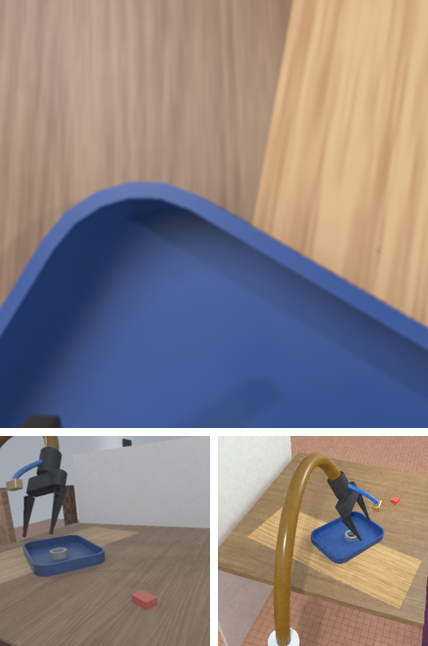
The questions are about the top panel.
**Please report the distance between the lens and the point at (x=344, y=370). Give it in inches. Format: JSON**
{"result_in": 7.3}

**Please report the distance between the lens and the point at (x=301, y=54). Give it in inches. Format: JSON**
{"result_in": 8.3}

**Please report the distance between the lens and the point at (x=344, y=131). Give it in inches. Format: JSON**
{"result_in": 7.9}

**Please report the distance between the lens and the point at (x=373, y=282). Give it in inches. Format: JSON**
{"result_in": 7.5}

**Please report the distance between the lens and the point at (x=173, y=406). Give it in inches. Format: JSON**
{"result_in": 8.0}

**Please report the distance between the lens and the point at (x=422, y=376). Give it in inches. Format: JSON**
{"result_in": 7.0}

